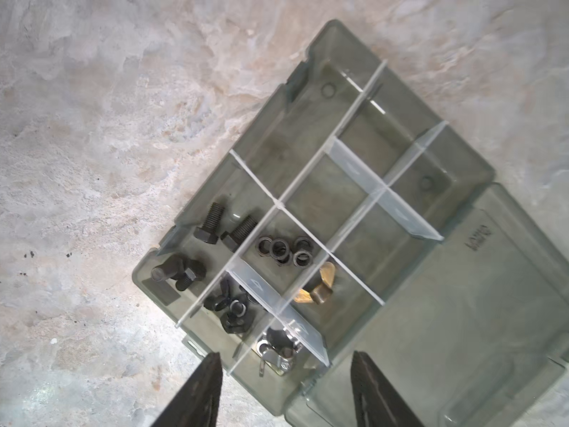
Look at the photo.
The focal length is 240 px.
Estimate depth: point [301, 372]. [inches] 10.6
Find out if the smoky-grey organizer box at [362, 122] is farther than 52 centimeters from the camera no
